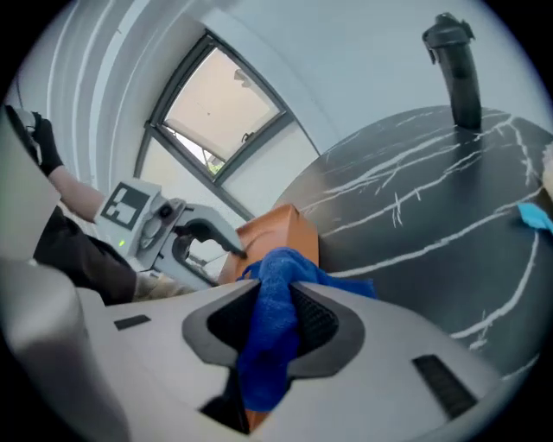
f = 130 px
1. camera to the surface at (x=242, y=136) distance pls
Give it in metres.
1.048 m.
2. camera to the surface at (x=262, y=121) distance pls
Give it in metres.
0.960 m.
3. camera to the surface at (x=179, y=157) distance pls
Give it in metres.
0.930 m.
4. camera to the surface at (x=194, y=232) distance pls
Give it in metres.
0.183 m.
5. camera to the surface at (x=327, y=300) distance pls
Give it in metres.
0.067 m.
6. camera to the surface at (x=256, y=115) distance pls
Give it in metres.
0.925 m.
